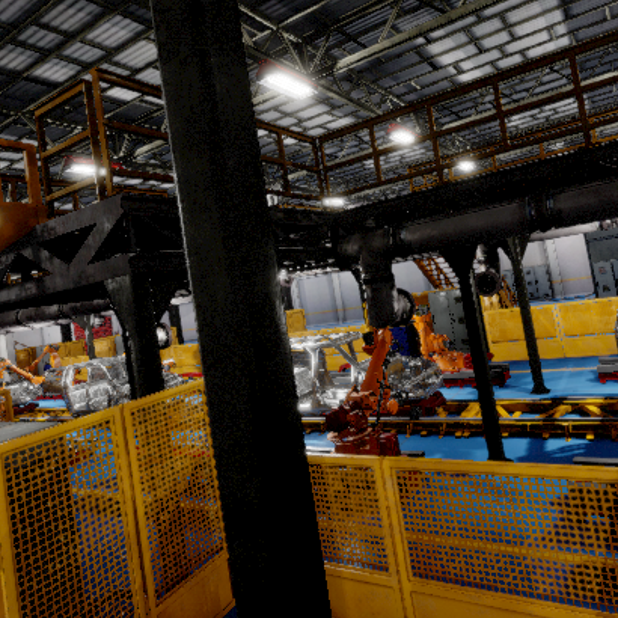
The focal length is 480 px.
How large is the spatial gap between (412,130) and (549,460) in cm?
1313

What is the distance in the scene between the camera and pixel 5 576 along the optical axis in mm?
3605

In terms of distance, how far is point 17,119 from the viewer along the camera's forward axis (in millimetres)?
13379

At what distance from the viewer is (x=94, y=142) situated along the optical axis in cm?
507

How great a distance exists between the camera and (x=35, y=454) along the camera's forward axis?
12.5 feet

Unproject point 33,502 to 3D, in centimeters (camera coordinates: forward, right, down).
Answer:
(380, -195, 135)

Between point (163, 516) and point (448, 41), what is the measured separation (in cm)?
1312

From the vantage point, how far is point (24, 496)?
12.3 feet

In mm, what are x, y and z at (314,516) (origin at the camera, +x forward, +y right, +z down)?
(3316, 54, 1318)

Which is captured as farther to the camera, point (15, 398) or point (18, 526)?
point (15, 398)

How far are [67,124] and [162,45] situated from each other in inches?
533

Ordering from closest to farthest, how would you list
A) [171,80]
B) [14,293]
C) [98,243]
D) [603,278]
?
[171,80] < [98,243] < [14,293] < [603,278]

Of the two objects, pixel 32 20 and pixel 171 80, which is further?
pixel 32 20

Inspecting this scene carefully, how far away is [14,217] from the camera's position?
18.3 feet

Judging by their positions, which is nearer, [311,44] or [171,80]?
[171,80]

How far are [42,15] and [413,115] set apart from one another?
41.4 ft

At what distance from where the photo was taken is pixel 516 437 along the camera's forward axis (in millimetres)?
8054

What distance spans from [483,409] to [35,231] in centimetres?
628

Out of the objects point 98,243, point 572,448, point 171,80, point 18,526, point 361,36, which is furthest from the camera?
point 361,36

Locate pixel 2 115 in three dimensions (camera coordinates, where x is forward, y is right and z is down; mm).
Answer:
(13522, -8449, -5467)

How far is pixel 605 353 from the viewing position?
12.5 m

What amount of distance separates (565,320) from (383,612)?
36.2 ft

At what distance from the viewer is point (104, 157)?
4.87 meters
